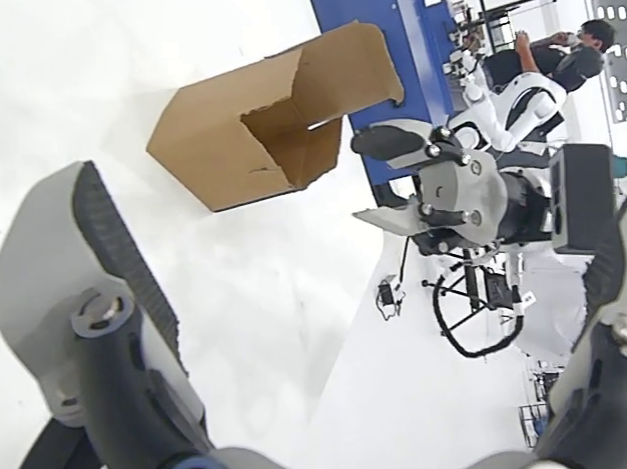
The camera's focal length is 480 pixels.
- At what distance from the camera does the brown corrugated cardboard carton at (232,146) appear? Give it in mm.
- 338 mm.
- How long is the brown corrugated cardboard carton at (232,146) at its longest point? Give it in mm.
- 189 mm.
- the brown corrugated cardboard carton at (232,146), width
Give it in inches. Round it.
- 4 in.
